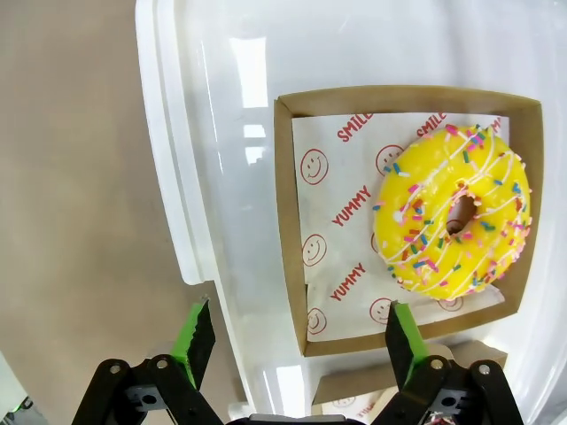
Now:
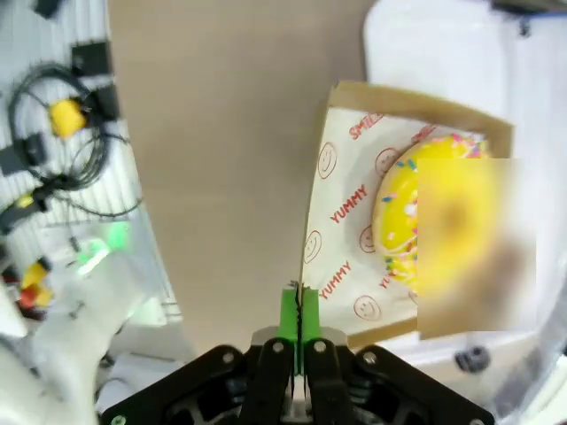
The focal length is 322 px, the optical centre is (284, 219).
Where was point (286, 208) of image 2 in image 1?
[91, 311]
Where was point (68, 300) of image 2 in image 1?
out of view
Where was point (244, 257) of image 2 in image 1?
[70, 365]
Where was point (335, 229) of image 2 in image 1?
moved
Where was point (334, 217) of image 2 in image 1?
moved
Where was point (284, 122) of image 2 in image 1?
[59, 186]
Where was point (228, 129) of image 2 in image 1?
[8, 200]
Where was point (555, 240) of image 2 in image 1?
[554, 323]
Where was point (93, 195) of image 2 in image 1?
out of view
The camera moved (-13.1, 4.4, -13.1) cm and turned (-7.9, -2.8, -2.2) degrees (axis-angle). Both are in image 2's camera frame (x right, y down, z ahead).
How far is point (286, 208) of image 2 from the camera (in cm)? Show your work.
Same point in image 1: (91, 311)
Lens distortion: too large to triangulate
Estimated depth ≈ 33.8 cm
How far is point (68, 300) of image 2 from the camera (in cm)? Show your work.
Same point in image 1: out of view, so can't triangulate
Estimated depth ≈ 40.6 cm
